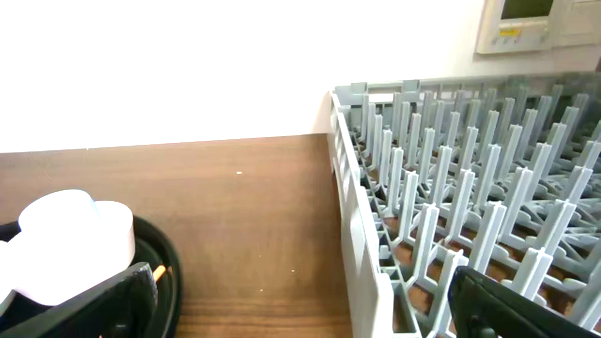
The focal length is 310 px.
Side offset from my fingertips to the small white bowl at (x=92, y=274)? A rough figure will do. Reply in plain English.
20 cm left.
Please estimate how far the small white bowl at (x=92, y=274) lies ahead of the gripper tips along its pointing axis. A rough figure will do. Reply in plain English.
15 cm along the approach axis.
